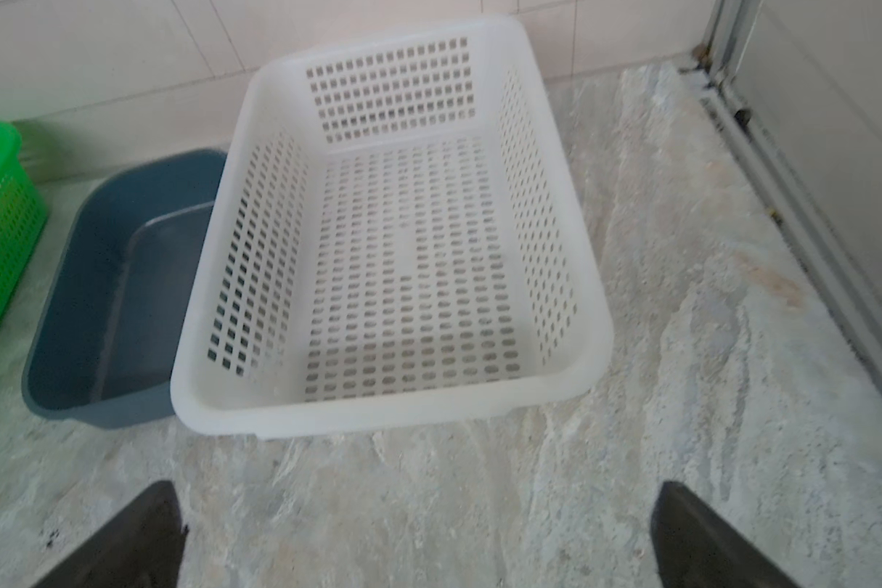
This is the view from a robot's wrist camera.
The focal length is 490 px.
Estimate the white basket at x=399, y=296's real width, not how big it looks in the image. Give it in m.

It's about 0.266 m across.

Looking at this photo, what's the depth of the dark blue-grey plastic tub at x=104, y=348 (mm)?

458 mm from the camera.

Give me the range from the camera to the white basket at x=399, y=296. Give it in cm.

Roughly 42.2 cm from the viewpoint.

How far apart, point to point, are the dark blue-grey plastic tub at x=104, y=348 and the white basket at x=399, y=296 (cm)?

About 28.2 cm, straight-line.

